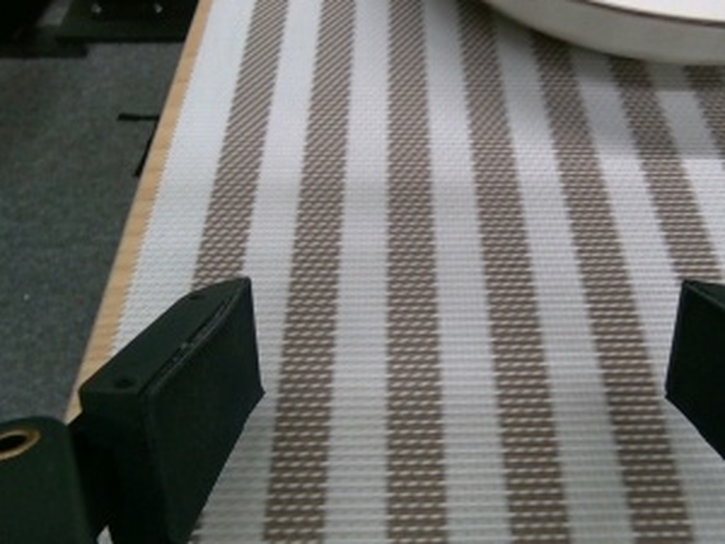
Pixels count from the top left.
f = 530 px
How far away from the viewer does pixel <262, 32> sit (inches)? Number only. 6.8
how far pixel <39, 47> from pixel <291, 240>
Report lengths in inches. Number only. 55.9
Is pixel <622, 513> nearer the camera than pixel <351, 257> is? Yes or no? Yes.
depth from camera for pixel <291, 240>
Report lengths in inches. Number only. 5.1
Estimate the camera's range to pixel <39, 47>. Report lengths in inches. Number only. 49.6
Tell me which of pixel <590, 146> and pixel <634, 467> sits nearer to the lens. pixel <634, 467>
